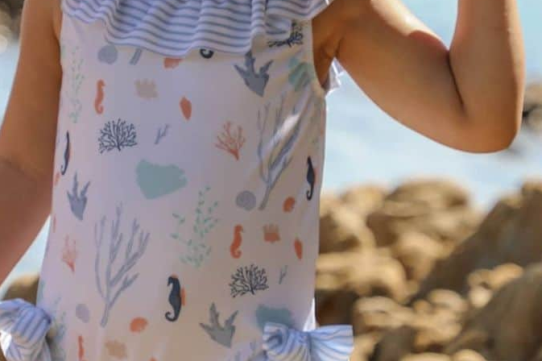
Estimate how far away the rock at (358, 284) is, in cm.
537.1
